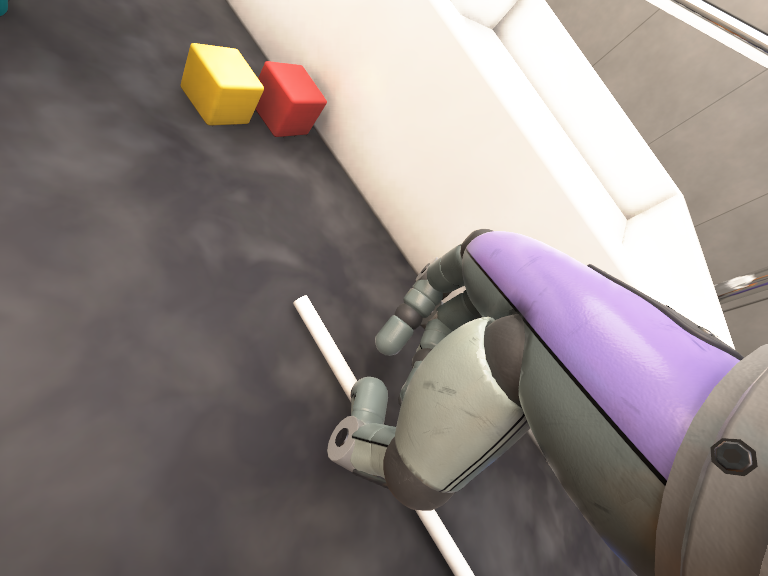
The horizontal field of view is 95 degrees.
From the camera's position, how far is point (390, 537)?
15.8 centimetres

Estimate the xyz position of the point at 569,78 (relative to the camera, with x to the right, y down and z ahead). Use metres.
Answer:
(0.376, -0.424, 0.712)

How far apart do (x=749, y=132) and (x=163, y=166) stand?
1.717 m

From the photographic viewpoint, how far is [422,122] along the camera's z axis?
20.4cm

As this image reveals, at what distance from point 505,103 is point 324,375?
0.163 meters

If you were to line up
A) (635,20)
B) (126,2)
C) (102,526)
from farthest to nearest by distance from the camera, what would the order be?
(635,20), (126,2), (102,526)

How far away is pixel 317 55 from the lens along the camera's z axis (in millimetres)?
227

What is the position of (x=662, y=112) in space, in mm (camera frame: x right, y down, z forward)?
(1004, -633, 1267)

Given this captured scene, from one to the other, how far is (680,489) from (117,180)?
7.90 inches

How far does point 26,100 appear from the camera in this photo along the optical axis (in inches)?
5.67

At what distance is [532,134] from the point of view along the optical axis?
0.578 feet

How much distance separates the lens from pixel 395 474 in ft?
0.319

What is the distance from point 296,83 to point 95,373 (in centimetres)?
18.3

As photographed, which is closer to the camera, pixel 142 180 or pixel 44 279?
pixel 44 279

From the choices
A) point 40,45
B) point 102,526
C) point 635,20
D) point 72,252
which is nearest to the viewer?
point 102,526

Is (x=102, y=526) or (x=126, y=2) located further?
(x=126, y=2)

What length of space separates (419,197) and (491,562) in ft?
0.684

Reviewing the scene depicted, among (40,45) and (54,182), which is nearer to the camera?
(54,182)

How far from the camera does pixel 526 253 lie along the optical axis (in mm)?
96

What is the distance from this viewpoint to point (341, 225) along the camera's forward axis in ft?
0.742

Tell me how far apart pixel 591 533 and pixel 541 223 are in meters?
0.222

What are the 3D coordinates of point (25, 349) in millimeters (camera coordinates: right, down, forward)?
(-114, 20, 112)

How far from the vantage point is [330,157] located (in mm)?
249
